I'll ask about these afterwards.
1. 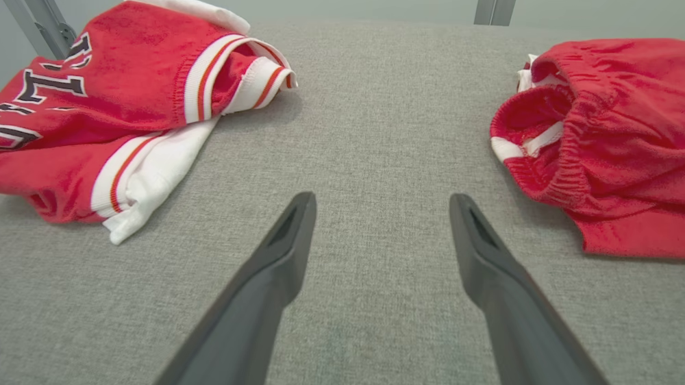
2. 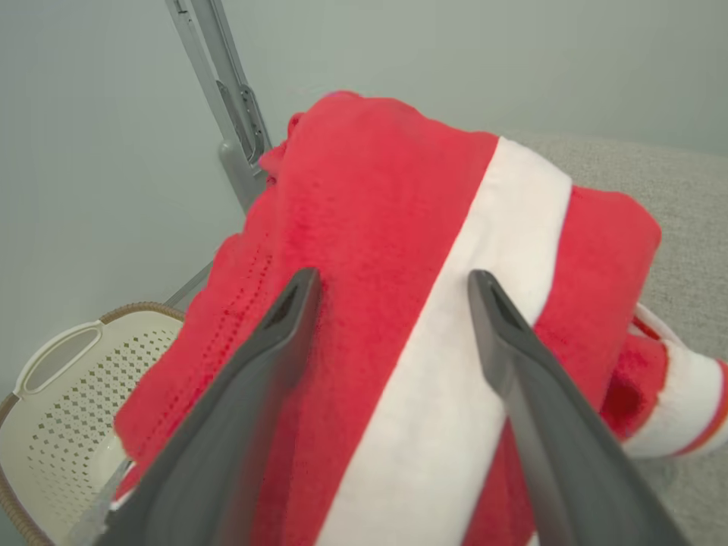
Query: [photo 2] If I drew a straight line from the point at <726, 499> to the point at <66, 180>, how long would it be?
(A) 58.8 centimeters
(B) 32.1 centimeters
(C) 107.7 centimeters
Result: (A)
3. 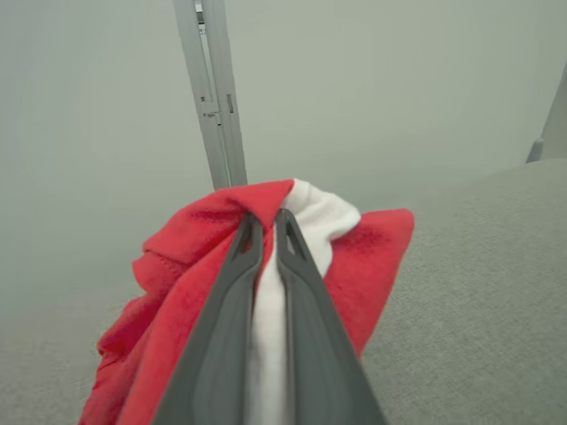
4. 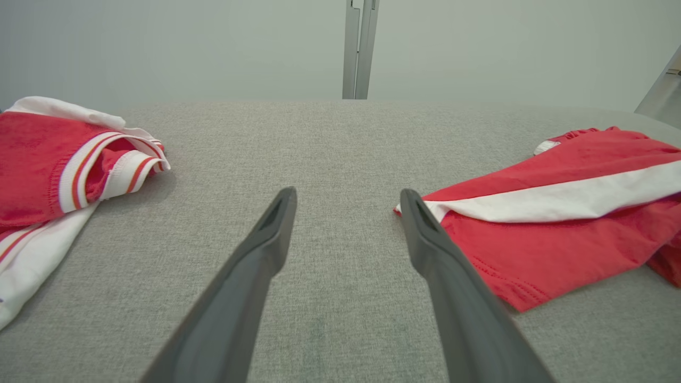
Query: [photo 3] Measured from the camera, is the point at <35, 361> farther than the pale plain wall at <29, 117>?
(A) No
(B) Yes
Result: (A)
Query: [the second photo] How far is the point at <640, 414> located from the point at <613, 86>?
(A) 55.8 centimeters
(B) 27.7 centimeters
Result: (A)
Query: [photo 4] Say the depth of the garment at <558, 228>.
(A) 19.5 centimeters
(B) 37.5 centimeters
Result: (A)
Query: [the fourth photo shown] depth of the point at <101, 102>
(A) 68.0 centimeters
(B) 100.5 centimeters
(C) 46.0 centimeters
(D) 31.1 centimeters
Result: (A)
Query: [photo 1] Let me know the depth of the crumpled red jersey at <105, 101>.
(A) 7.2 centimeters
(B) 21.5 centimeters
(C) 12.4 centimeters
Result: (B)
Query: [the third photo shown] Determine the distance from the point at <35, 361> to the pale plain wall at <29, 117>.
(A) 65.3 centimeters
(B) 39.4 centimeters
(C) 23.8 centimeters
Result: (B)
